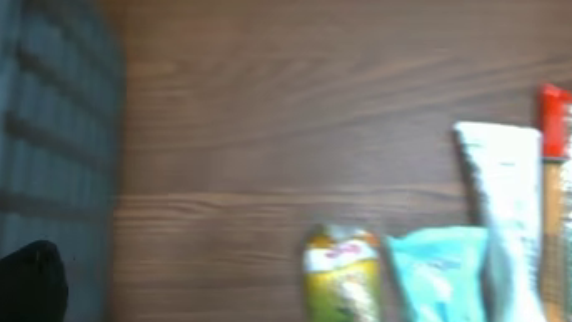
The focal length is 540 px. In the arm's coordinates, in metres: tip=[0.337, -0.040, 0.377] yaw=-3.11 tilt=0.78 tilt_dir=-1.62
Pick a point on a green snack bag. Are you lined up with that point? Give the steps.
Green snack bag: at (342, 264)
Where the gripper would land if it went straight down: (308, 261)
Gap right in the image ≈ 0.026 m
Gap up in the image ≈ -0.002 m
Image right, in the arm's axes = (cos(yaw), sin(yaw)) = (cos(-3.11), sin(-3.11)) = (-1.000, -0.032)
Image up, in the arm's axes = (-sin(yaw), cos(yaw)) = (0.032, -1.000)
Move = gap right × image right + gap up × image up = 0.026 × (-1.000, -0.032) + (-0.002) × (0.032, -1.000) = (-0.026, 0.001) m
Target = tip + move = (0.337, -0.040) + (-0.026, 0.001) = (0.311, -0.039) m
Length of the move = √((-0.026)² + 0.001²) = 0.026 m
Lined up (within 0.02 m)? 0.026 ≥ 0.02, so no
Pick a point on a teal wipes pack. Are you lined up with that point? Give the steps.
Teal wipes pack: at (437, 256)
Where the gripper would land if it went straight down: (308, 261)
Gap right in the image ≈ 0.105 m
Gap up in the image ≈ 0.005 m
Image right, in the arm's axes = (cos(yaw), sin(yaw)) = (cos(-3.11), sin(-3.11)) = (-1.000, -0.032)
Image up, in the arm's axes = (-sin(yaw), cos(yaw)) = (0.032, -1.000)
Move = gap right × image right + gap up × image up = 0.105 × (-1.000, -0.032) + 0.005 × (0.032, -1.000) = (-0.105, -0.008) m
Target = tip + move = (0.337, -0.040) + (-0.105, -0.008) = (0.232, -0.048) m
Length of the move = √((-0.105)² + (-0.008)²) = 0.105 m
Lined up (within 0.02 m)? 0.105 ≥ 0.02, so no
